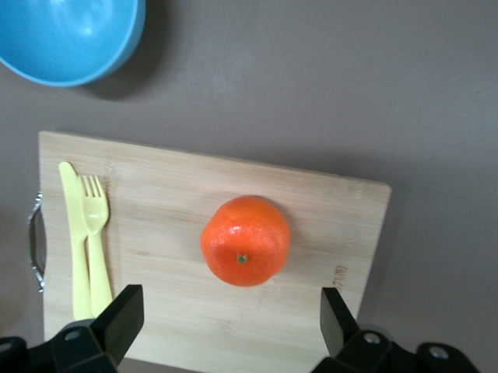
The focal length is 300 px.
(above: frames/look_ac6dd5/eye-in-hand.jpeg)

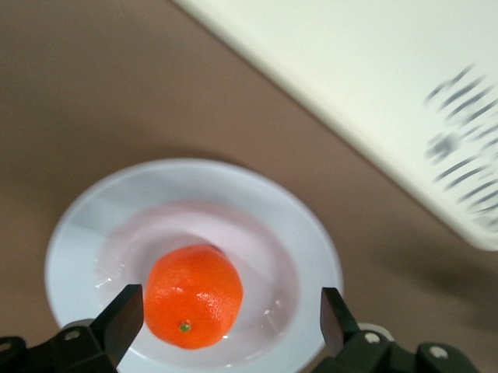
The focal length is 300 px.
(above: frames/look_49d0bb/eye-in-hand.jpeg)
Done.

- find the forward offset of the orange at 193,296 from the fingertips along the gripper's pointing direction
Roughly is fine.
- 0.03 m
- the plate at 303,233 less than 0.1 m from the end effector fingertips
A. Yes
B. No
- A. Yes
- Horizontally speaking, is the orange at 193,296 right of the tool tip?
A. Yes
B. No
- B. No
